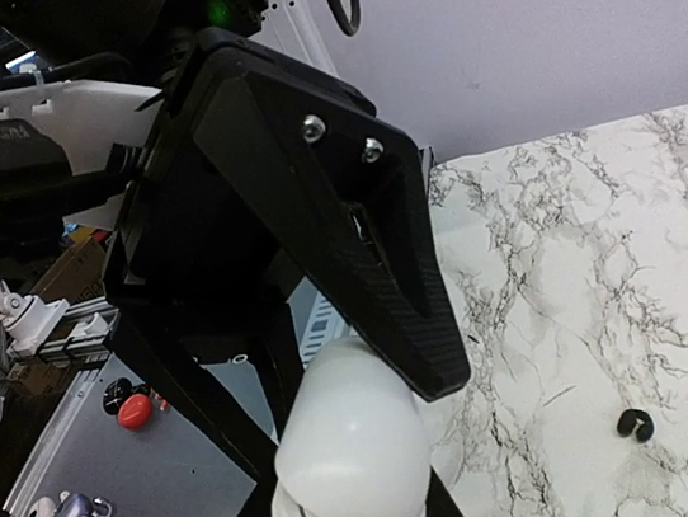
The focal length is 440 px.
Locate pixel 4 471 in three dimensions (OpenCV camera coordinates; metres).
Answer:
(-0.575, 0.364, 0.526)

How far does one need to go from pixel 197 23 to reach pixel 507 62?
0.54 m

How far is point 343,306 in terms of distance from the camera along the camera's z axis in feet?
0.27

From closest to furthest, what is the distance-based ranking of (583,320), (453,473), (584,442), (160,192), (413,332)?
(413,332), (160,192), (584,442), (453,473), (583,320)

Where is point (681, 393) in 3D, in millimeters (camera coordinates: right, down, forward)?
(236, 95, 234)

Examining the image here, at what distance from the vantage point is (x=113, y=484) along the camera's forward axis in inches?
15.75

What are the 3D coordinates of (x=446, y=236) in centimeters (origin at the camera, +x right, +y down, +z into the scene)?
(11.7, -2.5, 49.3)

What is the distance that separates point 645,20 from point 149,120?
2.276 ft

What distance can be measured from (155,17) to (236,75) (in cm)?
9.1

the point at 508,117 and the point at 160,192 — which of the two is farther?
the point at 508,117

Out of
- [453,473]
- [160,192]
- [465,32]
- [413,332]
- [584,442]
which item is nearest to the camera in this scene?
[413,332]

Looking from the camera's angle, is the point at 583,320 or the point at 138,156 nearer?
the point at 138,156

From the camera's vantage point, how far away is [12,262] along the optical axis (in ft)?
0.28

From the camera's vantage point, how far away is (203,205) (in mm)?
117

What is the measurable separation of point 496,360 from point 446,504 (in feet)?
0.95

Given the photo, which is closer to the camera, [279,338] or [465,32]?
[279,338]

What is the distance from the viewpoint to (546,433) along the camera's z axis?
0.878 feet

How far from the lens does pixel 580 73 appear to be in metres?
0.56

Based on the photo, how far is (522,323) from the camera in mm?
354

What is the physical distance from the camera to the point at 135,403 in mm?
467

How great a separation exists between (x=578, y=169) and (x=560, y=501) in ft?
1.29

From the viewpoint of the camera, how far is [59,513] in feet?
1.16

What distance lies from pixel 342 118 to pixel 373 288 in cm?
4.6
